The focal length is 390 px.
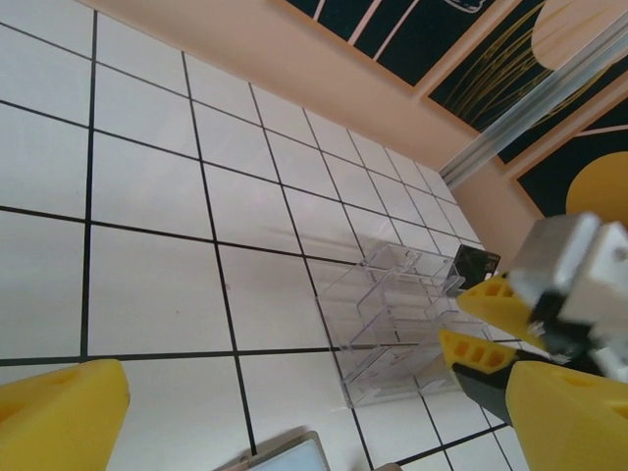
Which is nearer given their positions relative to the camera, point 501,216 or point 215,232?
point 215,232

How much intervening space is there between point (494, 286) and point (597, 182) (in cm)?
60.9

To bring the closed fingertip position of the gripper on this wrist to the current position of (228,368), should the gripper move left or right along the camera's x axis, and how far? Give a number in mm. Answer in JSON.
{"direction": "left", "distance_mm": 61}

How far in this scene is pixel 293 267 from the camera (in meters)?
0.380

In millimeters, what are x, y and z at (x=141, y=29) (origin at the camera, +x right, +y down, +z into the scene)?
(-205, -249, 462)

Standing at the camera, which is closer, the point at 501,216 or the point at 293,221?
the point at 293,221

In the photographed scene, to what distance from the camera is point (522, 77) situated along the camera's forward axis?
29.11 inches

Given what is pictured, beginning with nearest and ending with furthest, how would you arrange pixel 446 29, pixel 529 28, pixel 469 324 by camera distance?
pixel 469 324, pixel 446 29, pixel 529 28

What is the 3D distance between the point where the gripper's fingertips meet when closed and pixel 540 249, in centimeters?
12.9

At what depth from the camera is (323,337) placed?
347 millimetres

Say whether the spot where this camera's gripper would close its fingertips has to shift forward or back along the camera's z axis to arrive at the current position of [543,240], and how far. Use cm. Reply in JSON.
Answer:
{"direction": "forward", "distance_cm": 7.9}

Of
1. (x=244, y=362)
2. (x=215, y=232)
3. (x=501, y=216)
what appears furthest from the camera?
(x=501, y=216)

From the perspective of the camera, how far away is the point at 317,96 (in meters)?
0.633

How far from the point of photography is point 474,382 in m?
0.218

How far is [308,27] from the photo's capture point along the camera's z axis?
54.2 centimetres

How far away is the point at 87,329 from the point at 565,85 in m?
0.891

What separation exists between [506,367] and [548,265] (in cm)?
7.4

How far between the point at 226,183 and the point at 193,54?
22.4 centimetres

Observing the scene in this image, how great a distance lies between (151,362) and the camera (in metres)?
0.243

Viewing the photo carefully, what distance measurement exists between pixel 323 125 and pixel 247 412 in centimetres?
47.3

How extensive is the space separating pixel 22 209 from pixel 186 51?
0.331 meters

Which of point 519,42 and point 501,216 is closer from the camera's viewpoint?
point 519,42

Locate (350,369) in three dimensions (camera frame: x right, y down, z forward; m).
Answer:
(0.035, 0.118, 0.346)

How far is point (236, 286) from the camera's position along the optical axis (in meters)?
0.322

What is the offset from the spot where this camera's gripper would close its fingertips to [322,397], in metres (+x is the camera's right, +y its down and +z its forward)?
(0.007, 0.093, 0.213)

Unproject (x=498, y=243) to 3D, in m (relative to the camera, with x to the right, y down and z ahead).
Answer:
(0.391, 0.013, 0.809)

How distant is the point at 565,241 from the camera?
0.162 metres
